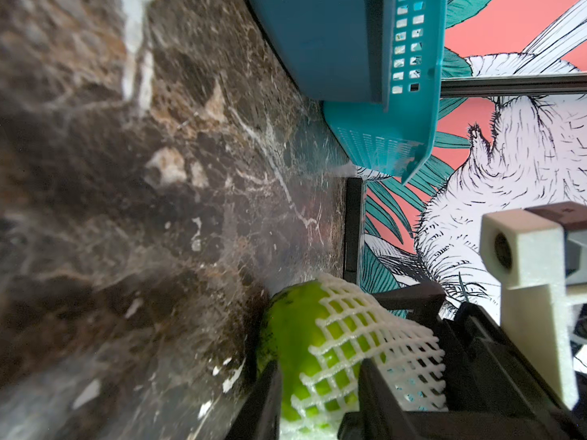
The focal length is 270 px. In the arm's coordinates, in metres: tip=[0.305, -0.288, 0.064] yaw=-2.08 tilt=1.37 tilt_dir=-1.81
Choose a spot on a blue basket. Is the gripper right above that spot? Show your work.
Blue basket: pixel (385, 135)
Going straight down, the gripper lands at: (195, 353)
Offset right in the image ≈ 0.194 m
Offset up in the image ≈ 0.091 m
Image right, in the arm's axes = (cos(yaw), sin(yaw)) = (cos(-2.08), sin(-2.08)) = (-0.487, -0.873)
Image up, in the arm's axes = (-sin(yaw), cos(yaw)) = (0.873, -0.487)
Move = offset right × image right + offset up × image up = 0.194 × (-0.487, -0.873) + 0.091 × (0.873, -0.487) = (-0.015, -0.214) m
Goal = tip + move = (0.305, -0.288) + (-0.015, -0.214) = (0.290, -0.502) m
Length of the move = √((-0.015)² + (-0.214)²) = 0.215 m
Lined up (within 0.02 m)? 0.215 ≥ 0.02, so no
